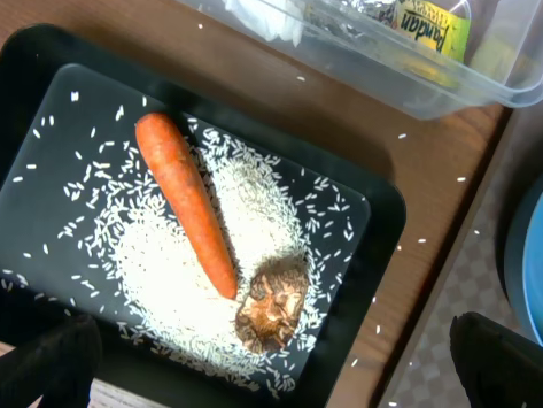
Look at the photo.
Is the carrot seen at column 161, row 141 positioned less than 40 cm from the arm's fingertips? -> yep
